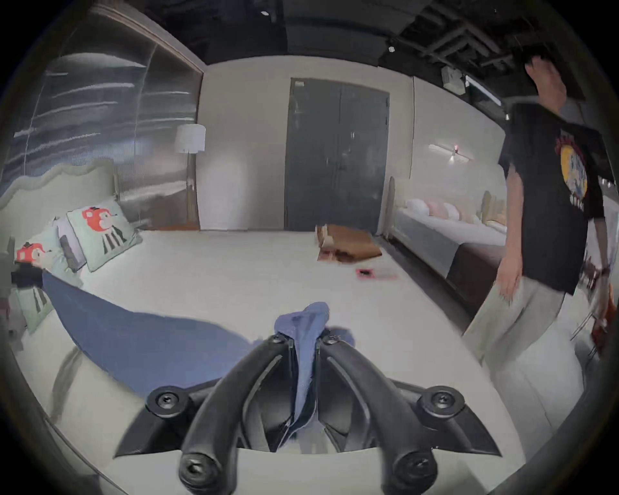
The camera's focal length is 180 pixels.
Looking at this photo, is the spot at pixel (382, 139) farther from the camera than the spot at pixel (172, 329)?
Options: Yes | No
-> Yes
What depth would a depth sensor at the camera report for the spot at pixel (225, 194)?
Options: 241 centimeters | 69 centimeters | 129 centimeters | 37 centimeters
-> 241 centimeters
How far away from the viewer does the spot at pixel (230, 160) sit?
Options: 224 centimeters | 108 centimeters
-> 224 centimeters
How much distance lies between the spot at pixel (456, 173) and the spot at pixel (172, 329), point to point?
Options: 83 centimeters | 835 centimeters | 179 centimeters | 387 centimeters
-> 387 centimeters
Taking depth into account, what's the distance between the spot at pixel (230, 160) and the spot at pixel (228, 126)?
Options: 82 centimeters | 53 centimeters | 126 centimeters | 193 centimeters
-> 53 centimeters
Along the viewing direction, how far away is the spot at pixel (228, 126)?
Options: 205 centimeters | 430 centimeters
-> 205 centimeters
